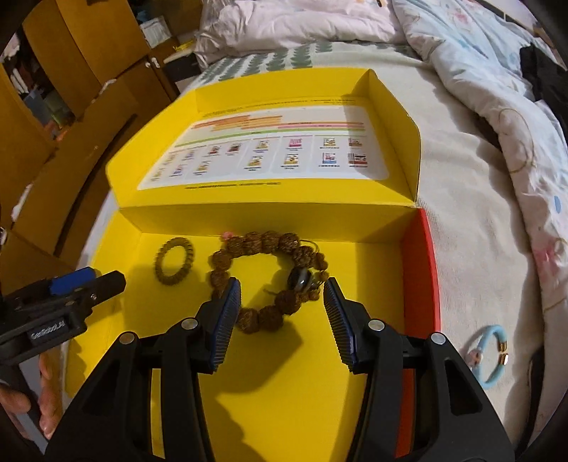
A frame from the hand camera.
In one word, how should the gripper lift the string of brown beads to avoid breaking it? Gently
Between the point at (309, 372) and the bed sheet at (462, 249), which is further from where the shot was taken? The bed sheet at (462, 249)
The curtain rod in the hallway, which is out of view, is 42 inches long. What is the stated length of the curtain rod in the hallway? 42 inches
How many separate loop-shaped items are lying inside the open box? There are two loop-shaped items inside the open box.
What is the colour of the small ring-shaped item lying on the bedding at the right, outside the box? Light blue
